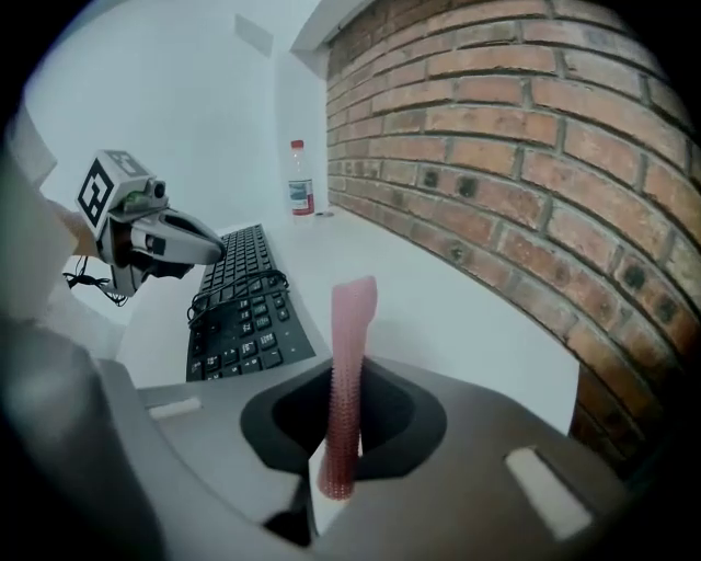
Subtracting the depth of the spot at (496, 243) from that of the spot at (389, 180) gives 0.161 meters.
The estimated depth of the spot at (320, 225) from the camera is 0.464 meters.
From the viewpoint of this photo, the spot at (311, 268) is 0.284 meters away.
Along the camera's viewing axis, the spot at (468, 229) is 0.255 meters out.
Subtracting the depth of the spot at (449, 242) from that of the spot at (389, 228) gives 0.138 meters.
